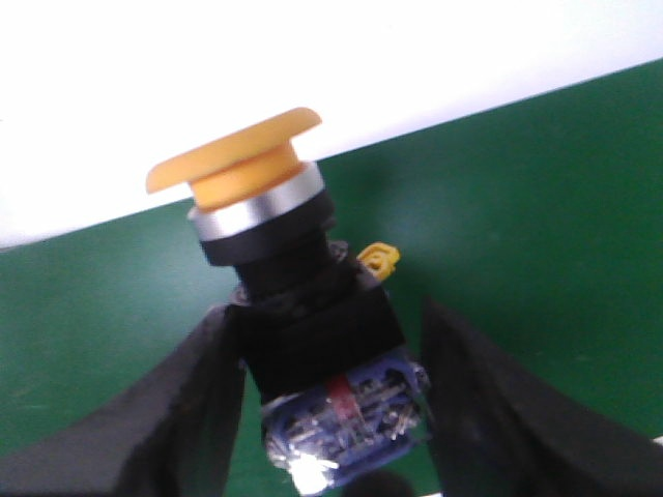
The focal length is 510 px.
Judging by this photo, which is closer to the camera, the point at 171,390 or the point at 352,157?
the point at 171,390

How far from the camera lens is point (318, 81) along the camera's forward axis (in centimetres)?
26.9

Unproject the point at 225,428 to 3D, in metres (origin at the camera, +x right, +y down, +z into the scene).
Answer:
(-0.022, 0.043, 0.107)

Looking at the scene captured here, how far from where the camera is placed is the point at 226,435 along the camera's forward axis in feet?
0.357

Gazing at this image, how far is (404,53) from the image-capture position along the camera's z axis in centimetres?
26.6

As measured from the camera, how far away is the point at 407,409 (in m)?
0.114

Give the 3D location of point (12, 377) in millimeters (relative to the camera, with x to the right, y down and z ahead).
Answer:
(-141, 67, 226)

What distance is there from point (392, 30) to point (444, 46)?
29mm

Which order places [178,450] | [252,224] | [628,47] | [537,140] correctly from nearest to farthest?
[178,450] → [252,224] → [537,140] → [628,47]

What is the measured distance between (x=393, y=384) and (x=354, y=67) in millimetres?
195

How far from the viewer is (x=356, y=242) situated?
214 millimetres

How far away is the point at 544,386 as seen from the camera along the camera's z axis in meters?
0.084

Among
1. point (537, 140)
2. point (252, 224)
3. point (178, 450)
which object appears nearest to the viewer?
point (178, 450)

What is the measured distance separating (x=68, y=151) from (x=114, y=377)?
13.1 centimetres

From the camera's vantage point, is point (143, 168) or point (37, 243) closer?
point (37, 243)

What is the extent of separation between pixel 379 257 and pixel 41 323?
0.163m

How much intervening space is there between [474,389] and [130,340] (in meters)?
0.174

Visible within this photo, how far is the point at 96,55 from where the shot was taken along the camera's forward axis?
0.277m

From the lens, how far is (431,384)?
0.389ft

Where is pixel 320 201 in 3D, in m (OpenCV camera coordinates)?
(-0.003, -0.005, 0.111)

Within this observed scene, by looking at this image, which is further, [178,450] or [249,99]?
[249,99]

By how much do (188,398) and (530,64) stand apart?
9.57 inches

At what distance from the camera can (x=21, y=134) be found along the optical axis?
282 mm
